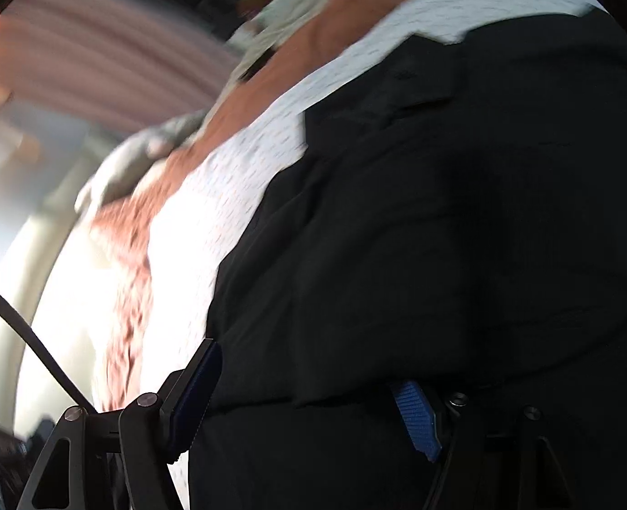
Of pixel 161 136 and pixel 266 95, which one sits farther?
pixel 161 136

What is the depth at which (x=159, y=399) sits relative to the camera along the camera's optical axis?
0.071m

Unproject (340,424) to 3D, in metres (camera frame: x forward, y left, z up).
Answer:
(0.139, -0.015, -0.092)

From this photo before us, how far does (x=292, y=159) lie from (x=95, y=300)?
101.0cm

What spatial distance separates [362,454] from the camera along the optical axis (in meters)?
0.120

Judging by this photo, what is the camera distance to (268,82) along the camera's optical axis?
1.403 ft

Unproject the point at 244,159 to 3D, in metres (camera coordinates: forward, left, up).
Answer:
(0.435, 0.107, 0.152)

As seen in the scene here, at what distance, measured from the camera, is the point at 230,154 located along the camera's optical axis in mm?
469

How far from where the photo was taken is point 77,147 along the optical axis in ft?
3.791

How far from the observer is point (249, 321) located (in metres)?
0.230

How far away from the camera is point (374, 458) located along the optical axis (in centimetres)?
11.5

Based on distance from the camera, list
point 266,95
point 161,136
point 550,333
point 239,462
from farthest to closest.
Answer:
point 161,136 → point 266,95 → point 239,462 → point 550,333

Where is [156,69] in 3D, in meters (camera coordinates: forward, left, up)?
(0.949, 0.672, 0.835)

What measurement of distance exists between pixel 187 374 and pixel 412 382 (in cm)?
8.1

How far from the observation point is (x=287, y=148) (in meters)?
0.349

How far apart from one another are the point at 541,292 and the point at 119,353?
84.3 centimetres

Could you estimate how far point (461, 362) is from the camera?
0.289 ft

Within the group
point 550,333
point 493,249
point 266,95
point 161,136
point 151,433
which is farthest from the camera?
point 161,136

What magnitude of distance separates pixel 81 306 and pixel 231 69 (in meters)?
1.129

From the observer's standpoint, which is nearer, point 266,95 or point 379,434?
point 379,434

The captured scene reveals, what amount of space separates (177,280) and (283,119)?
0.328m

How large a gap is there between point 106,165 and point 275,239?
2.978ft

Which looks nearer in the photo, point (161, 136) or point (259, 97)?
point (259, 97)
